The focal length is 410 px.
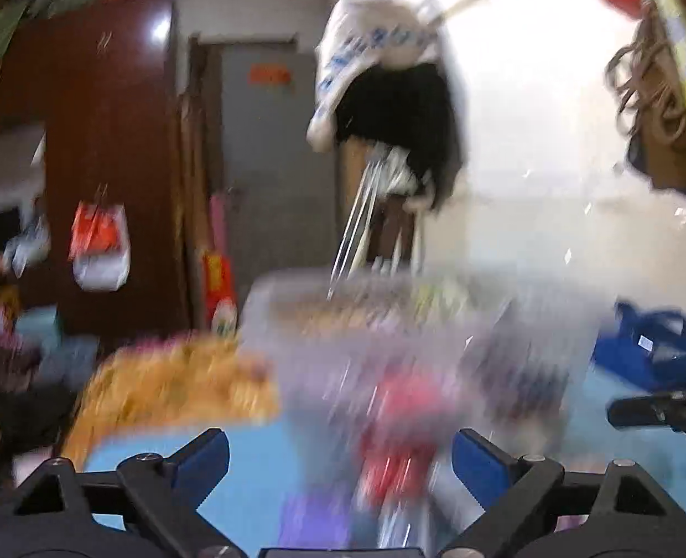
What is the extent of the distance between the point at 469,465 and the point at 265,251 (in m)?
2.661

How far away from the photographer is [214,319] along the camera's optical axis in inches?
99.05

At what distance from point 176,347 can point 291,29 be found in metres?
2.498

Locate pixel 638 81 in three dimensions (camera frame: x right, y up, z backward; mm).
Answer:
(457, 334, -470)

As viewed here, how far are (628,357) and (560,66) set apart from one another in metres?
0.734

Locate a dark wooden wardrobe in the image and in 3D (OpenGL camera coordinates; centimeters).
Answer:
(80, 170), at (-148.8, 68.2, -197.4)

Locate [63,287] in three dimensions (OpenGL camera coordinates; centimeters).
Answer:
(-163.6, 1.0, -203.3)

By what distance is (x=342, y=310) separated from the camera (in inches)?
16.01

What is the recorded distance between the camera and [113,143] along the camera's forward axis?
6.613 feet

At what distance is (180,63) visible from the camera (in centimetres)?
245.6

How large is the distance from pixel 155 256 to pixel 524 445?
228.9cm

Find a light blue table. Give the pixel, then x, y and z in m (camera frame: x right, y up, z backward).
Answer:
(240, 496), at (-0.075, -0.156, -0.264)

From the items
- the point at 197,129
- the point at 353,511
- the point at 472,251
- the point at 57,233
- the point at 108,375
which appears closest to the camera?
the point at 353,511

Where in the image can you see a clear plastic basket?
(423, 325)

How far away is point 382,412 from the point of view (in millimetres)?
256

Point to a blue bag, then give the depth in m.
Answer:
(655, 347), 0.602 m

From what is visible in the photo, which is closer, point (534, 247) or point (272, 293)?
point (272, 293)

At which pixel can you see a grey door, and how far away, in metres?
(274, 181), 2.655 metres

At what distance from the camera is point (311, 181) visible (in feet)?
8.991

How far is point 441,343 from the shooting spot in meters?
0.236

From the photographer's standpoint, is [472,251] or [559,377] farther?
[472,251]

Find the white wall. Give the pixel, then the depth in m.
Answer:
(510, 105), 1.070 m

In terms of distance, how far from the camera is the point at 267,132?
2.578 m
